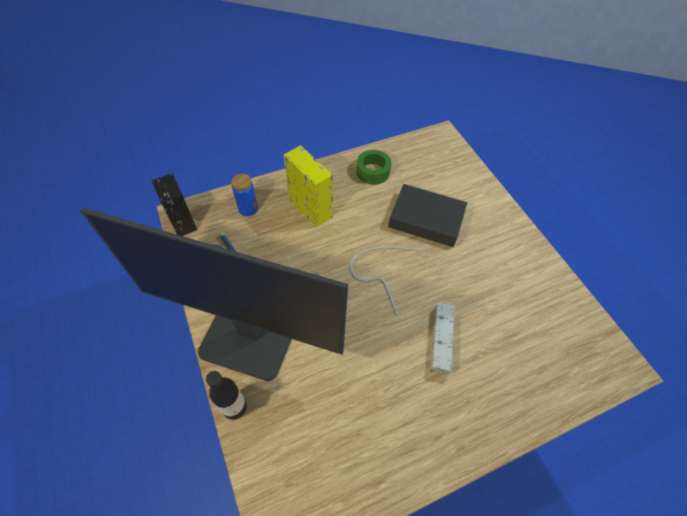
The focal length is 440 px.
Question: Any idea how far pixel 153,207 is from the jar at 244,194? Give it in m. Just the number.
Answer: 1.21

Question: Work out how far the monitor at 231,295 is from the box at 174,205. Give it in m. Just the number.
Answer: 0.44

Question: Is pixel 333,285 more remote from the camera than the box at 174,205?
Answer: nope

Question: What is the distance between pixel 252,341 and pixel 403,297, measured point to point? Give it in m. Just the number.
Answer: 0.44

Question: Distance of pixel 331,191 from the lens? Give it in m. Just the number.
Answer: 1.29

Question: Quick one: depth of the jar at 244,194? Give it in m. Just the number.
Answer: 1.30

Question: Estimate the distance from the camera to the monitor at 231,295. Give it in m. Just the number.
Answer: 0.94

